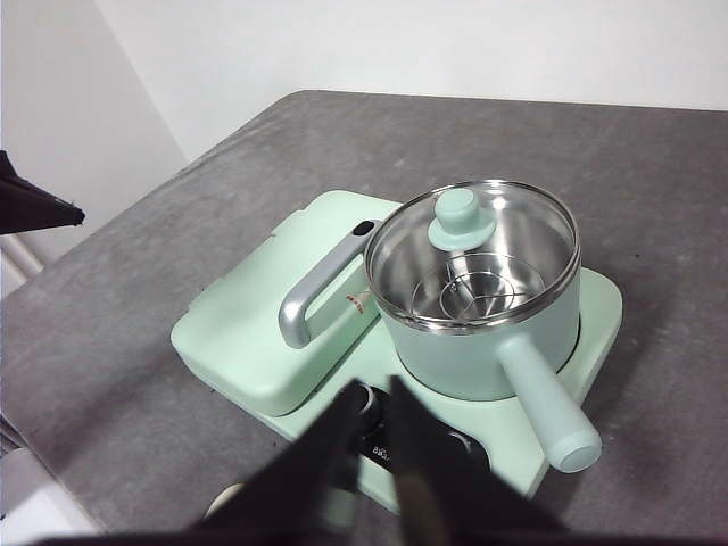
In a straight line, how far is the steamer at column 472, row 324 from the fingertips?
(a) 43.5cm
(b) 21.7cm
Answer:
b
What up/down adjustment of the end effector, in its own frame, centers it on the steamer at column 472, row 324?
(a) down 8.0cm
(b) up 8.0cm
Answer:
a
